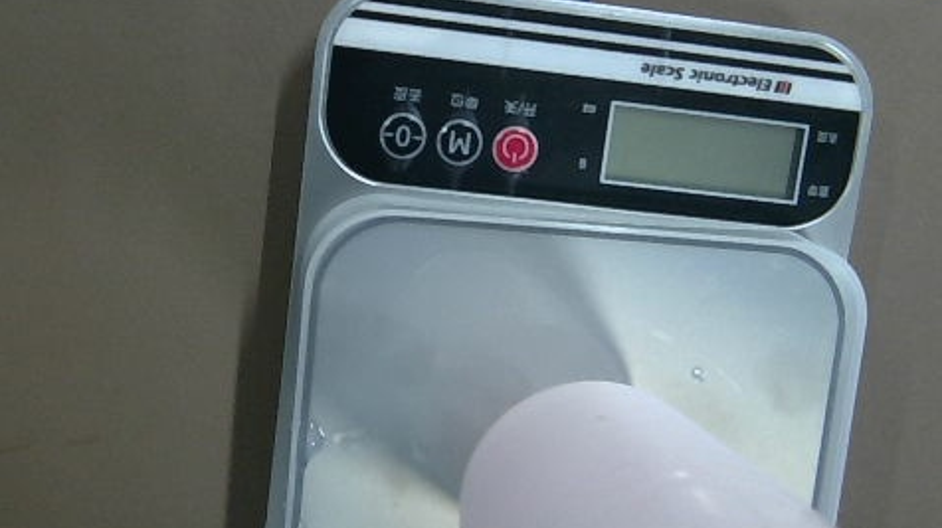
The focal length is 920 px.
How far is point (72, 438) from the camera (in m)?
0.257
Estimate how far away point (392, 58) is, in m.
0.232
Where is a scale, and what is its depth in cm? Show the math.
Pixel: (557, 192)
Edge pixels: (289, 320), (856, 379)
Span in pixels = sqrt((856 - 289)^2 + (379 - 320)^2) = 570 px
True span ≈ 14.8 cm
Distance = focal length * true span / span in pixels = 920 * 14.8 / 570 = 23.9 cm
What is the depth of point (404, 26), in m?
0.231
